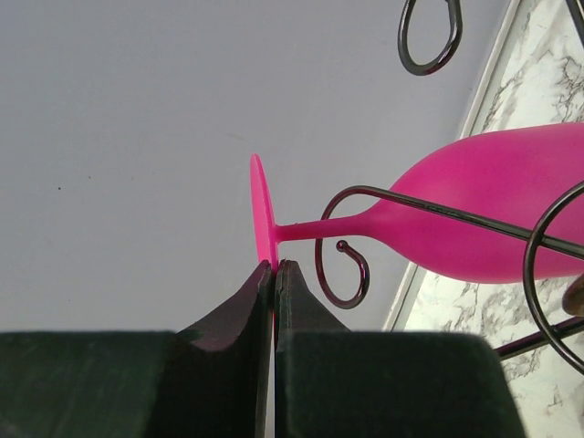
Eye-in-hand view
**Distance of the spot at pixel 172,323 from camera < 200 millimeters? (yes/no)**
No.

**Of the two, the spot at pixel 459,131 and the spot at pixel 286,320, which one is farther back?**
The spot at pixel 459,131 lies farther out.

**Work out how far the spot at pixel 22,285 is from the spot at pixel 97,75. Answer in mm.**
~241 millimeters

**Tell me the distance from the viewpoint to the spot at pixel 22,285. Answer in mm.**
It's about 388 millimeters away.

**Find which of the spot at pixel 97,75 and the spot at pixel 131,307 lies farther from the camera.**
My answer is the spot at pixel 131,307.

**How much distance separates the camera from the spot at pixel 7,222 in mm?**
It's roughly 363 millimeters from the lens.

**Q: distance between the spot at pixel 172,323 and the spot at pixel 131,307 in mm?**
Straight line: 58 millimeters.

